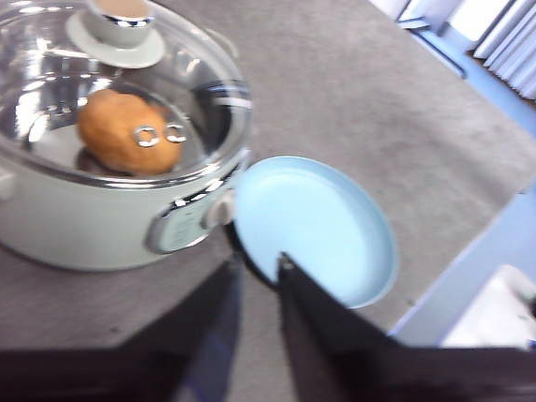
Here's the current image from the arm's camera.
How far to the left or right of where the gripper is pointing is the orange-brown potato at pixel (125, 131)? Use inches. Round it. 4 inches to the left
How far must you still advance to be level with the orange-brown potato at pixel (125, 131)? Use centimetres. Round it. 23 centimetres
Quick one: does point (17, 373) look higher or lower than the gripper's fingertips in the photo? lower
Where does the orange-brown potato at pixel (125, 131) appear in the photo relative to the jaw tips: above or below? above
